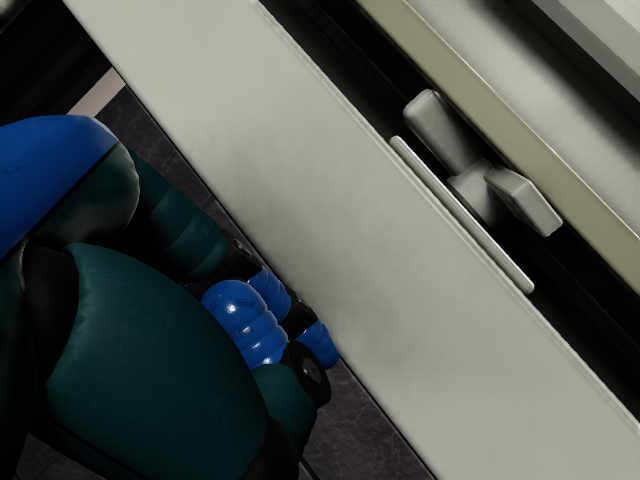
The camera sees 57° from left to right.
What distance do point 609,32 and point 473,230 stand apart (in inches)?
2.33

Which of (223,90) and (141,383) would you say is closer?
(141,383)

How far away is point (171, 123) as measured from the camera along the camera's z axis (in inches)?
7.57

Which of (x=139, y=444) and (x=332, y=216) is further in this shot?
(x=332, y=216)

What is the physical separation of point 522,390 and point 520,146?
65 mm

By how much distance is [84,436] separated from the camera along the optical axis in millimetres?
81

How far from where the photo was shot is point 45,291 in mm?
78

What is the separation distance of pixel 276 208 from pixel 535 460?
0.101m

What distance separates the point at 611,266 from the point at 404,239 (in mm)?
54

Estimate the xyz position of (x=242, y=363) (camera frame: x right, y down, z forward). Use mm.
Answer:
(-13, 21, 98)

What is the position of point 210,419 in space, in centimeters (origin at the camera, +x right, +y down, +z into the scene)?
(-1.7, 2.7, 8.9)

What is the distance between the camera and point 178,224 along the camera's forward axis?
13.9 cm

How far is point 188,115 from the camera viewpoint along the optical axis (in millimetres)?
191

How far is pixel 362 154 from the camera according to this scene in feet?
0.571

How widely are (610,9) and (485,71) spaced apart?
0.034 metres

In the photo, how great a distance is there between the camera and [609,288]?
185mm

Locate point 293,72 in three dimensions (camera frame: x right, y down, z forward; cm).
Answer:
(-0.8, -5.2, 18.2)

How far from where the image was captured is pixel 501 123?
0.155 m

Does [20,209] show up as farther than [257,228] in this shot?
No

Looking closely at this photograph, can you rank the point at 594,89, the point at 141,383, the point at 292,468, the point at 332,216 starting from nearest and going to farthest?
the point at 141,383 < the point at 292,468 < the point at 594,89 < the point at 332,216

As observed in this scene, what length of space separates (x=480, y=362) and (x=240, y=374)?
0.087 m

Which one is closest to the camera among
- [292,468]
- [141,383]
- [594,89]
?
[141,383]

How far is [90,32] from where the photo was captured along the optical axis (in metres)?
0.204
